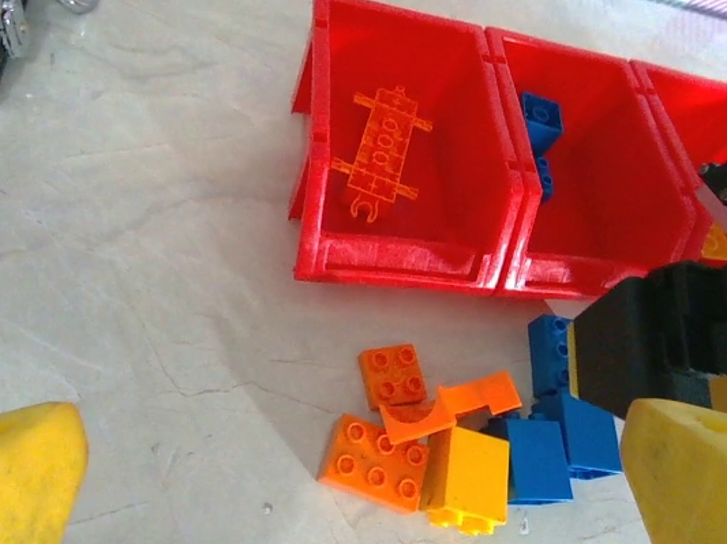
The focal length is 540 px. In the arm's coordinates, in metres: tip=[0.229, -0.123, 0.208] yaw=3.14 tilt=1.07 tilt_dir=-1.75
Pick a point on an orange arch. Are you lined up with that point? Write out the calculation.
Orange arch: pixel (454, 402)
Spot straight below the gripper: (225, 528)
Error right in the image ≈ 0.102 m
Error up in the image ≈ 0.053 m
Image right, in the arm's axes = (cos(yaw), sin(yaw)) = (cos(3.14), sin(3.14)) = (-1.000, 0.002)
Image up, in the arm's axes = (-sin(yaw), cos(yaw)) = (-0.002, -1.000)
Move = error right · image right + error up · image up = 0.102 · (-1.000, 0.002) + 0.053 · (-0.002, -1.000) = (-0.102, -0.053) m
Goal = tip + move = (0.229, -0.123) + (-0.102, -0.053) = (0.127, -0.176) m
Length of the move = √((-0.102)² + (-0.053)²) = 0.115 m
Lined up (within 0.02 m)? 0.115 ≥ 0.02, so no
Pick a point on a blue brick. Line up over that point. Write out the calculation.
Blue brick: pixel (540, 119)
Spot straight below the gripper: (225, 528)
Error right in the image ≈ 0.190 m
Error up in the image ≈ 0.259 m
Image right, in the arm's axes = (cos(yaw), sin(yaw)) = (cos(3.14), sin(3.14)) = (-1.000, 0.002)
Image up, in the arm's axes = (-sin(yaw), cos(yaw)) = (-0.002, -1.000)
Move = error right · image right + error up · image up = 0.190 · (-1.000, 0.002) + 0.259 · (-0.002, -1.000) = (-0.191, -0.259) m
Goal = tip + move = (0.229, -0.123) + (-0.191, -0.259) = (0.038, -0.382) m
Length of the move = √((-0.191)² + (-0.259)²) = 0.322 m
Already lined up (within 0.02 m)? 0.322 ≥ 0.02, so no
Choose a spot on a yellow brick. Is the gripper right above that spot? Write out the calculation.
Yellow brick: pixel (467, 495)
Spot straight below the gripper: (225, 528)
Error right in the image ≈ 0.106 m
Error up in the image ≈ 0.012 m
Image right, in the arm's axes = (cos(yaw), sin(yaw)) = (cos(3.14), sin(3.14)) = (-1.000, 0.002)
Image up, in the arm's axes = (-sin(yaw), cos(yaw)) = (-0.002, -1.000)
Move = error right · image right + error up · image up = 0.106 · (-1.000, 0.002) + 0.012 · (-0.002, -1.000) = (-0.106, -0.012) m
Goal = tip + move = (0.229, -0.123) + (-0.106, -0.012) = (0.123, -0.135) m
Length of the move = √((-0.106)² + (-0.012)²) = 0.107 m
Lined up (within 0.02 m)? 0.107 ≥ 0.02, so no
